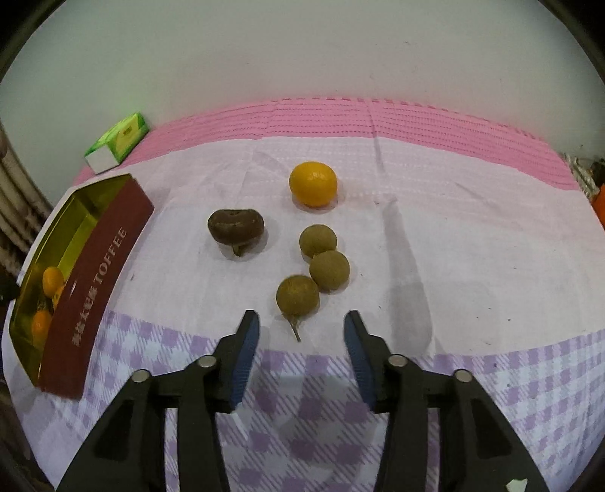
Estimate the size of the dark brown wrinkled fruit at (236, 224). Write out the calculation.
Real span ≈ 3.1 cm
Edges: (223, 244), (248, 208)
Span in pixels = √((248 − 223)² + (244 − 208)²) = 44 px
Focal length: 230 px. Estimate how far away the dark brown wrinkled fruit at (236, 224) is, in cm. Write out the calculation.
Distance from the camera = focal length × real span / span in pixels = 230 × 3.1 / 44 = 16.2 cm
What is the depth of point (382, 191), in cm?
19.2
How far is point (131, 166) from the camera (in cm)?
30.6
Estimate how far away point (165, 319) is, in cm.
14.7
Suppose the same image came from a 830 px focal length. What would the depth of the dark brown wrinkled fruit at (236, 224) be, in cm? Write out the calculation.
Distance from the camera = focal length × real span / span in pixels = 830 × 3.1 / 44 = 58.5 cm
